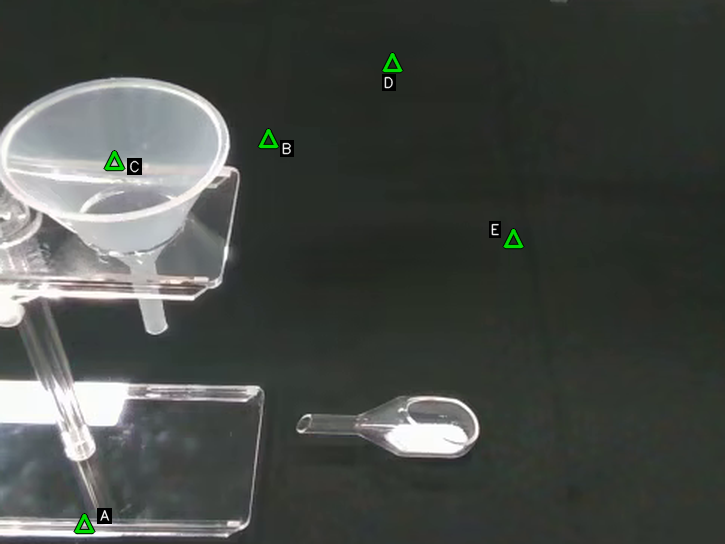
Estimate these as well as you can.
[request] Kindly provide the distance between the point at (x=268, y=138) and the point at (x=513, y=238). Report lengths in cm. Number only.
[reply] 21.8
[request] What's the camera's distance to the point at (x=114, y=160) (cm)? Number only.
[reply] 40.2
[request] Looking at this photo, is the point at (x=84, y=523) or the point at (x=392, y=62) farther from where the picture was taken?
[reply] point at (x=392, y=62)
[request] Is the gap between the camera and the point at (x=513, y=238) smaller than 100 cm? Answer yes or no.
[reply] yes
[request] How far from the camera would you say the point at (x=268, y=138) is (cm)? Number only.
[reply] 74.3
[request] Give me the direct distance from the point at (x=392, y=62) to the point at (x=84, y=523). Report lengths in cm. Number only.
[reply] 49.7
